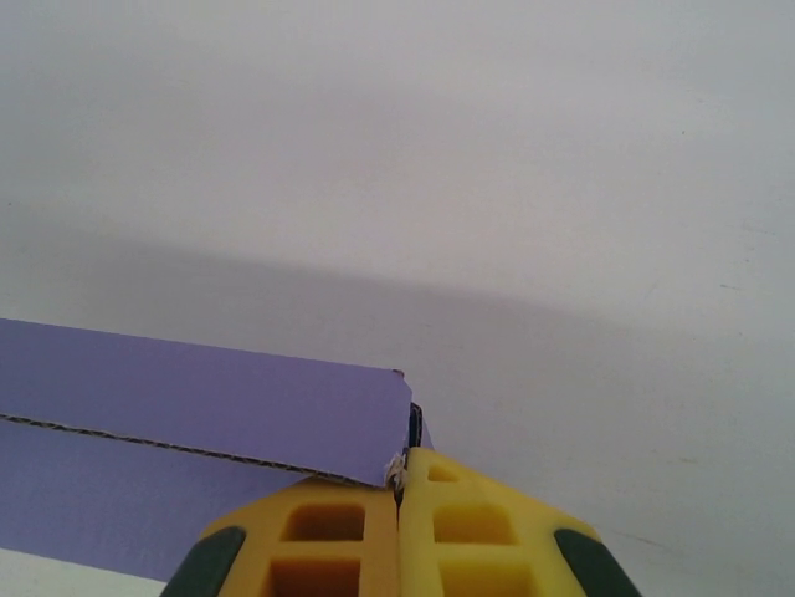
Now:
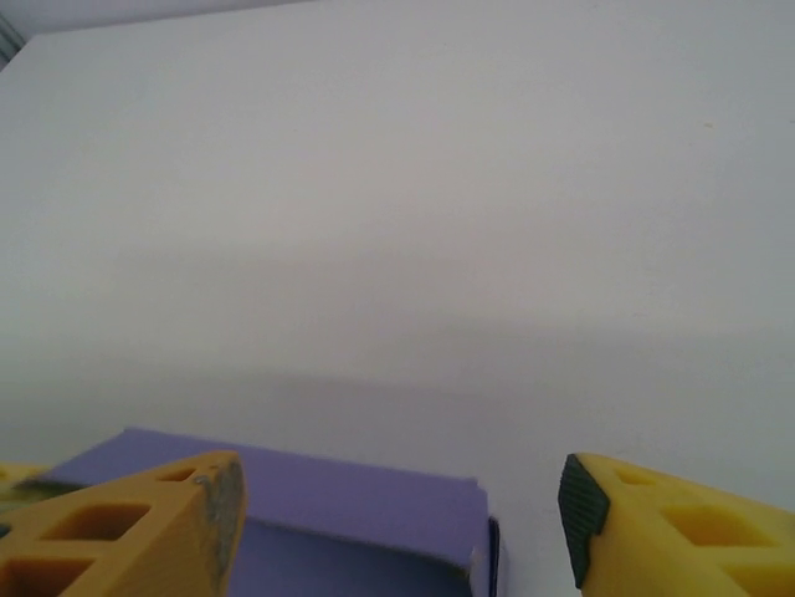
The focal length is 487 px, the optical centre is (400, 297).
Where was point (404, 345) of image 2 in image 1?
[420, 285]
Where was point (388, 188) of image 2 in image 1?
[415, 74]
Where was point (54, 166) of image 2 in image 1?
out of view
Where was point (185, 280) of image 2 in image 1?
[139, 163]
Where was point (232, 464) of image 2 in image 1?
on the gripper
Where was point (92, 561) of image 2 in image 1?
on the gripper
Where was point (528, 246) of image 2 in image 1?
[593, 176]
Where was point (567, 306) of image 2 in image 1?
[637, 262]
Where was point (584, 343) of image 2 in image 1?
[654, 314]
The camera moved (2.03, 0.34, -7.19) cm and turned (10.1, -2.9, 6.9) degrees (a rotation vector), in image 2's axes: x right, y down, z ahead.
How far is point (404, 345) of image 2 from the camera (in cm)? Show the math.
Same point in image 1: (420, 285)
Lens distortion: small
Without the rotation = (420, 285) rotated by (-10.1, 2.9, -6.9) degrees = (449, 367)
Disparity in x = 449 − 404 = 45 px
Pixels from centre = 449 − 400 = 49 px
Depth = (focal length × move right − pixels from centre × move ahead) ÷ disparity = (487 × 2.03 − 49 × (-7.19)) ÷ 45 = (988.61 − (-352.31)) ÷ 45 = 1340.92 ÷ 45 = 29.8 cm
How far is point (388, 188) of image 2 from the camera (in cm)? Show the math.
Same point in image 1: (415, 74)
Lens distortion: small
Without the rotation = (415, 74) rotated by (-10.1, 2.9, -6.9) degrees = (418, 169)
Disparity in x = 418 − 388 = 30 px
Pixels from centre = 418 − 400 = 18 px
Depth = (focal length × move right − pixels from centre × move ahead) ÷ disparity = (487 × 2.03 − 18 × (-7.19)) ÷ 30 = (988.61 − (-129.42)) ÷ 30 = 1118.03 ÷ 30 = 37.3 cm
